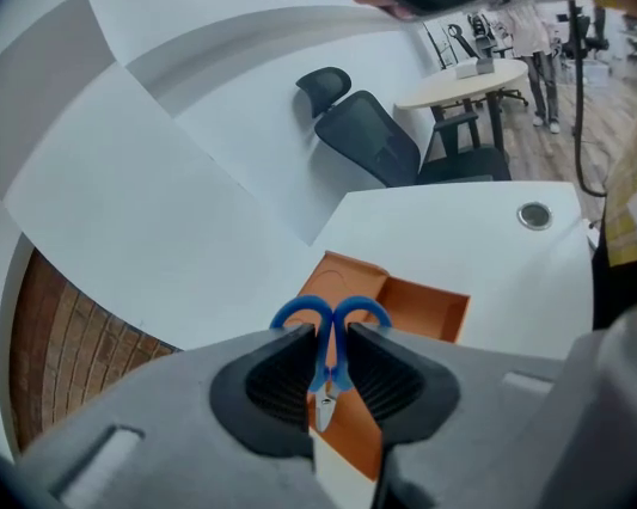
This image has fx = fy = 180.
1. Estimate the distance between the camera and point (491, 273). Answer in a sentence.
It's about 19.9 centimeters away.
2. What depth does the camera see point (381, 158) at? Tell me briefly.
Maybe 70.1 centimeters.
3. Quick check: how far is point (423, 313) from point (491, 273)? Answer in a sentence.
They're about 12.1 centimeters apart.
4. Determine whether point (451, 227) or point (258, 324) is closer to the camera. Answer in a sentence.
The closer one is point (451, 227).
